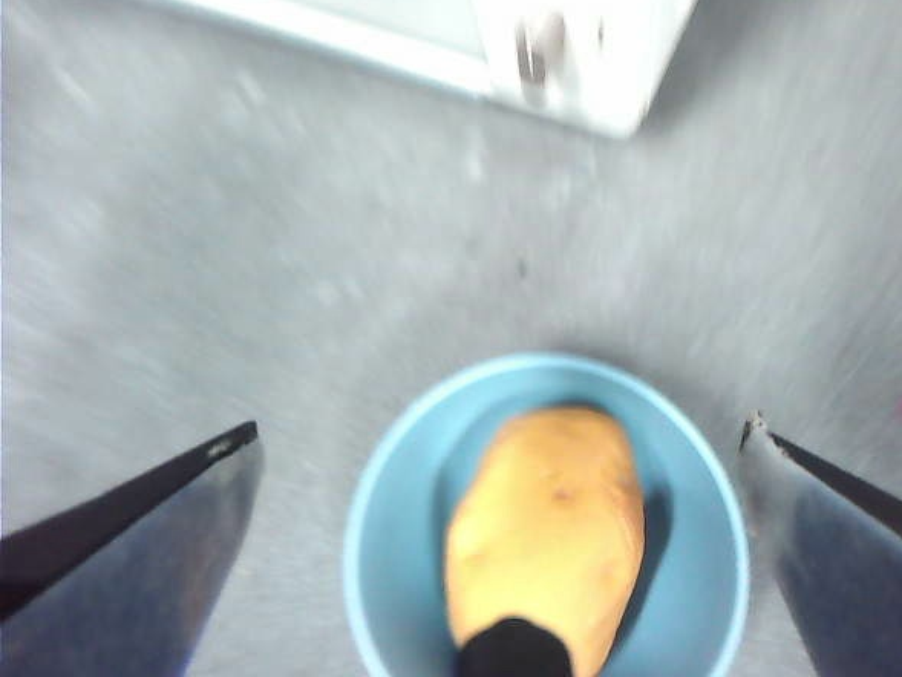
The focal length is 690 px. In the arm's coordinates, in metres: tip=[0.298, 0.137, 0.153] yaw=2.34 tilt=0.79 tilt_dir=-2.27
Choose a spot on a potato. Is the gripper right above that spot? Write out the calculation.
Potato: at (545, 527)
Spot straight below the gripper: (527, 503)
Offset right in the picture ≈ 0.006 m
Offset up in the picture ≈ -0.007 m
Picture right, in the arm's axes = (cos(yaw), sin(yaw)) = (cos(2.34), sin(2.34)) = (-0.696, 0.718)
Picture up, in the arm's axes = (-sin(yaw), cos(yaw)) = (-0.718, -0.696)
Move = offset right × picture right + offset up × picture up = 0.006 × (-0.696, 0.718) + (-0.007) × (-0.718, -0.696) = (0.001, 0.009) m
Goal = tip + move = (0.298, 0.137) + (0.001, 0.009) = (0.299, 0.146) m
Distance to move = √(0.001² + 0.009²) = 0.009 m
Lined up (within 0.02 m)? 0.009 < 0.02, so yes
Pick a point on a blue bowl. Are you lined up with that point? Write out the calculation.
Blue bowl: at (685, 614)
Spot straight below the gripper: (527, 503)
Offset right in the picture ≈ 0.049 m
Offset up in the picture ≈ -0.031 m
Picture right, in the arm's axes = (cos(yaw), sin(yaw)) = (cos(2.34), sin(2.34)) = (-0.696, 0.718)
Picture up, in the arm's axes = (-sin(yaw), cos(yaw)) = (-0.718, -0.696)
Move = offset right × picture right + offset up × picture up = 0.049 × (-0.696, 0.718) + (-0.031) × (-0.718, -0.696) = (-0.012, 0.057) m
Goal = tip + move = (0.298, 0.137) + (-0.012, 0.057) = (0.286, 0.194) m
Distance to move = √((-0.012)² + 0.057²) = 0.058 m
Lined up (within 0.02 m)? 0.058 ≥ 0.02, so no
